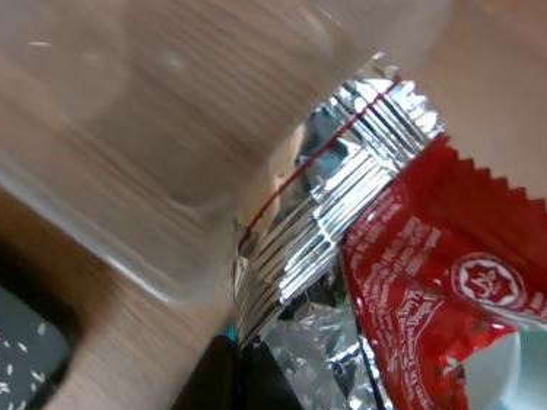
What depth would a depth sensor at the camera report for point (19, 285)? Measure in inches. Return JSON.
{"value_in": 11.6}

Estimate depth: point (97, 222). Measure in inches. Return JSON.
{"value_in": 11.6}

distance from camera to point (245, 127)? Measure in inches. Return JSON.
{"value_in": 11.6}

